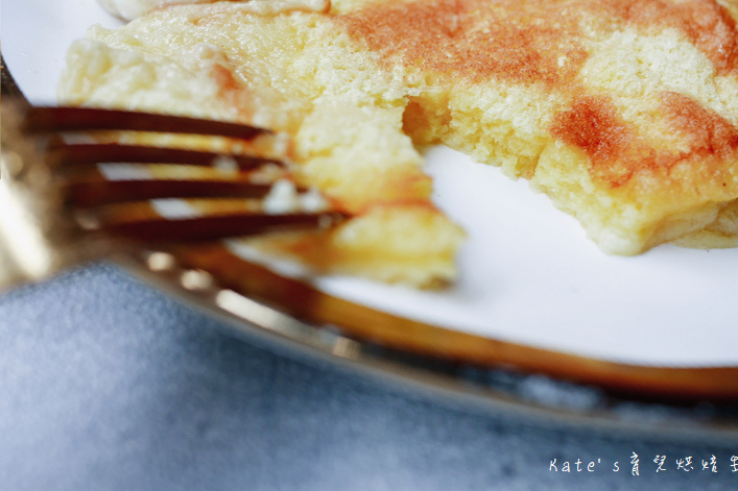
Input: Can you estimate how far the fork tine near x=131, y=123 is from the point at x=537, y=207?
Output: roughly 63 mm
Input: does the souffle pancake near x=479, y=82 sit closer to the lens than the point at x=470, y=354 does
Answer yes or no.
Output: no
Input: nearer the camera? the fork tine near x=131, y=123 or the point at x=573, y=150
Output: the fork tine near x=131, y=123
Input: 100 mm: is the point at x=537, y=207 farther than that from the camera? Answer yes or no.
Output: yes
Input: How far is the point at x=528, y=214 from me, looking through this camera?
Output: roughly 153 mm
